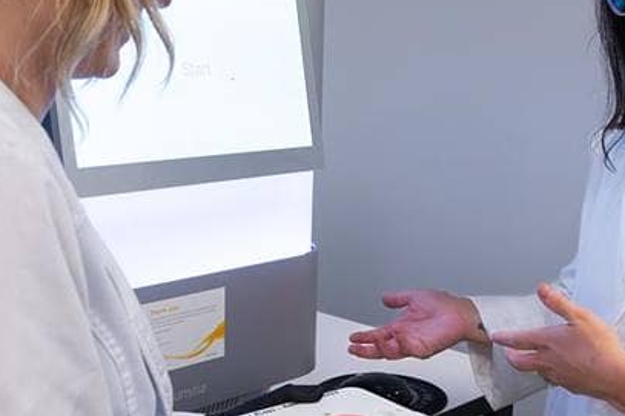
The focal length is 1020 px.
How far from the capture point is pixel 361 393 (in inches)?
46.2

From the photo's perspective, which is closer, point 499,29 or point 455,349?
point 455,349

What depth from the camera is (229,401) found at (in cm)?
135

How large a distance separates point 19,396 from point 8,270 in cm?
7

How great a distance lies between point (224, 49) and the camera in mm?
1324

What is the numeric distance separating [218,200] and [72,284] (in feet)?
2.16

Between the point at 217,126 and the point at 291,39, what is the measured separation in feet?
0.61

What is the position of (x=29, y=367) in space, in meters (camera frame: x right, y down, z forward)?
(-0.17, 0.10, 0.61)

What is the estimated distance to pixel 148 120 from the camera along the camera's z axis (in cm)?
123

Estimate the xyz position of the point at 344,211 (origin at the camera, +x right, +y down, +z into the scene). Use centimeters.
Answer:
(7, 1, 225)

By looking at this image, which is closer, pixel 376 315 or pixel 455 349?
pixel 455 349

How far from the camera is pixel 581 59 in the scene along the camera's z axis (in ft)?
5.94

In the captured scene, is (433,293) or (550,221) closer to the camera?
(433,293)

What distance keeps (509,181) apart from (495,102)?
0.50 feet

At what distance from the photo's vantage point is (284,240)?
4.63 ft

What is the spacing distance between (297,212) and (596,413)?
48cm

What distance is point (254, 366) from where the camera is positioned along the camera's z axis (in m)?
1.36

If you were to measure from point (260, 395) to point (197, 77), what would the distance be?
431mm

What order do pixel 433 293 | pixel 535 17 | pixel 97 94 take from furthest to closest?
pixel 535 17
pixel 433 293
pixel 97 94

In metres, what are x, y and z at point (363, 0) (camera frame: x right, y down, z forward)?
(0.11, -0.43, 2.14)

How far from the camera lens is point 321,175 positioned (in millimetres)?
2290

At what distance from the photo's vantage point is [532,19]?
6.14 ft

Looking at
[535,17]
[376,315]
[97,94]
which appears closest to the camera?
[97,94]
